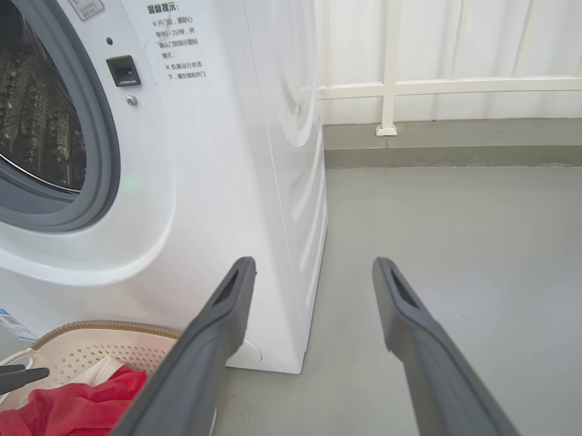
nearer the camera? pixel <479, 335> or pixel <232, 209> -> pixel <232, 209>
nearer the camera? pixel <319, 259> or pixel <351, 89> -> pixel <319, 259>
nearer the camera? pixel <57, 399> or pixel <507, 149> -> pixel <57, 399>
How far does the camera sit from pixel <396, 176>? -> ~35.3 in
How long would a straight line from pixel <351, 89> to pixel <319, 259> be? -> ~22.4 in
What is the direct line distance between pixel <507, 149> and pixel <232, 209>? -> ~36.9 in
